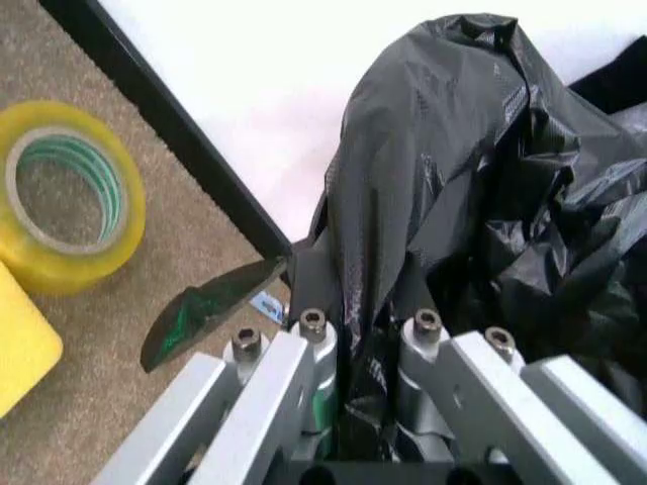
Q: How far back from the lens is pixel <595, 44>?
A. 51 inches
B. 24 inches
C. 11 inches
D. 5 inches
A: C. 11 inches
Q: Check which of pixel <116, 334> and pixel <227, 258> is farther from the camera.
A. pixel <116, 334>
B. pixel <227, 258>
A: B. pixel <227, 258>
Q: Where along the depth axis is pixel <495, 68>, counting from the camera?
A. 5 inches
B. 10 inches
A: A. 5 inches
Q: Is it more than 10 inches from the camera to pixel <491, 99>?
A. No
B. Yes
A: A. No
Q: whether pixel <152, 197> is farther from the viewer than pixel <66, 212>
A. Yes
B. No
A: A. Yes
